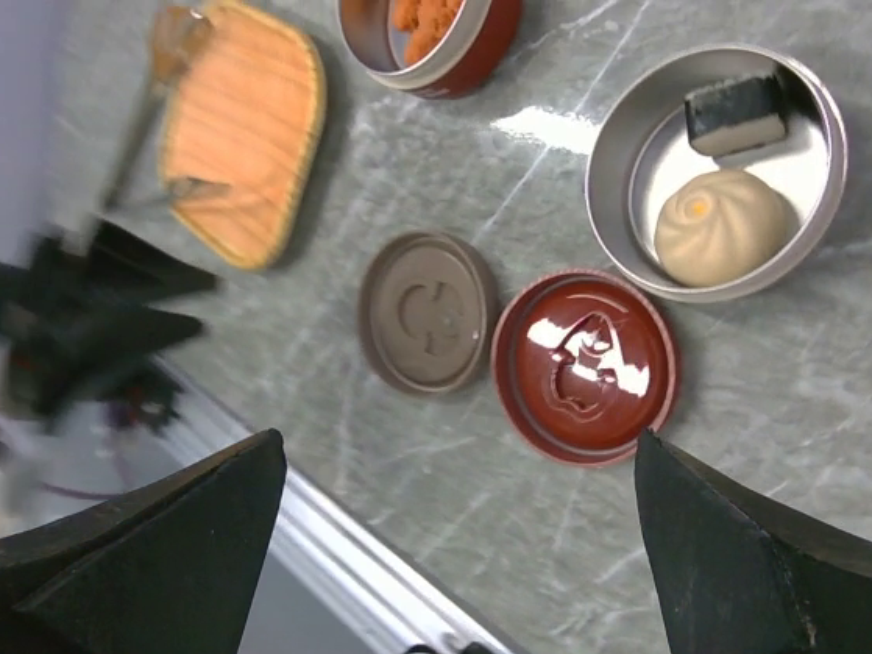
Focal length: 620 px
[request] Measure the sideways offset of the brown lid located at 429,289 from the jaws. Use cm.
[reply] 3.1 left
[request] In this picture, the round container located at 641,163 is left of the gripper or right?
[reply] right
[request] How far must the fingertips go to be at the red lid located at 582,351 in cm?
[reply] 23.4
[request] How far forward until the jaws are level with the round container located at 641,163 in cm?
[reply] 22.1
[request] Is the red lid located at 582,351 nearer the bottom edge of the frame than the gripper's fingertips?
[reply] no
